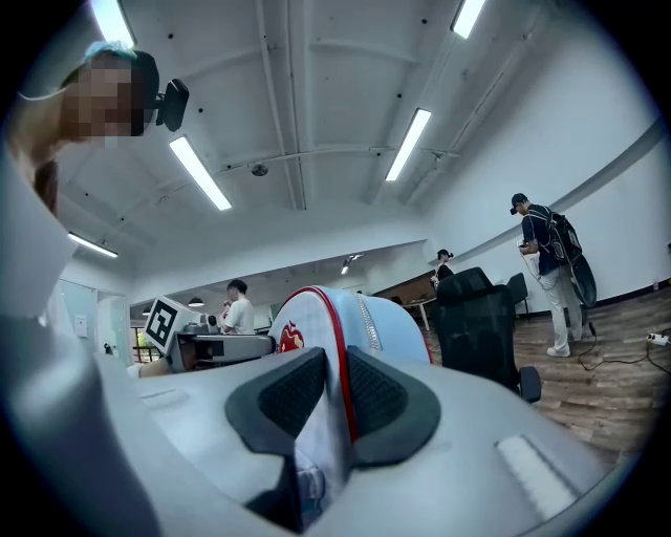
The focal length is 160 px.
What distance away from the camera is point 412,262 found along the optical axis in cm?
464.3

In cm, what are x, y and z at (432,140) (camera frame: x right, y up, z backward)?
(172.9, 227.7, -209.0)

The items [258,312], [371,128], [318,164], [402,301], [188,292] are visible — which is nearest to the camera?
[371,128]

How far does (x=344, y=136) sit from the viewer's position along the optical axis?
204.1 centimetres

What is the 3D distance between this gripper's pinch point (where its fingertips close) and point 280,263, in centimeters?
320.8

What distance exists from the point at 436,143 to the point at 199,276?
546.3cm

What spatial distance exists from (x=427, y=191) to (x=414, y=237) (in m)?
1.200

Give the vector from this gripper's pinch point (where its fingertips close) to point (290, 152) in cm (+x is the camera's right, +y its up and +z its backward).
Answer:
(-68.6, 186.3, -200.6)

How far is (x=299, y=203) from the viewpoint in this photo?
329.6 centimetres

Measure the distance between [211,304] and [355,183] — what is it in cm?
704.7

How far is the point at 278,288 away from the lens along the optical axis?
20.686 ft

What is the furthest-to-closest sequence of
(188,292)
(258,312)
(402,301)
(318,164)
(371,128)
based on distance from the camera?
1. (258,312)
2. (402,301)
3. (188,292)
4. (318,164)
5. (371,128)

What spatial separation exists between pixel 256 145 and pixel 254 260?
212.8cm

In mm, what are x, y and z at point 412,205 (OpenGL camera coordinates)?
(2055, 1673, -3800)

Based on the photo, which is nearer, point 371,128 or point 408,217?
point 371,128

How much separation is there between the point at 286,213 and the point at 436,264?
390.3 cm

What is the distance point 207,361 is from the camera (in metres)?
0.154

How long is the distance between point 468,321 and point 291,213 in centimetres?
354.5

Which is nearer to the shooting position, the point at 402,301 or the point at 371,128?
the point at 371,128

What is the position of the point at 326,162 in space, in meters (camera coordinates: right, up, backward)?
(-0.150, 1.855, -2.466)

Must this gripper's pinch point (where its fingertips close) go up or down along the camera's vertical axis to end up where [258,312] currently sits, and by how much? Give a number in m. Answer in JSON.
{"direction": "down", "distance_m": 1.810}

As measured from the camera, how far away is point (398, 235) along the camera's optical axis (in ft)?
11.510

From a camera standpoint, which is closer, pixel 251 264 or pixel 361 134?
pixel 361 134

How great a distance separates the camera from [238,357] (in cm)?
15.9

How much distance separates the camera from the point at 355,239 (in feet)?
11.108

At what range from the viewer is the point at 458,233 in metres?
2.788

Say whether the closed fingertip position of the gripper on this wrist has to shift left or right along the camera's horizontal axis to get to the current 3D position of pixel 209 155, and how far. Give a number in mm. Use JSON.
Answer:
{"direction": "left", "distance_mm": 1913}
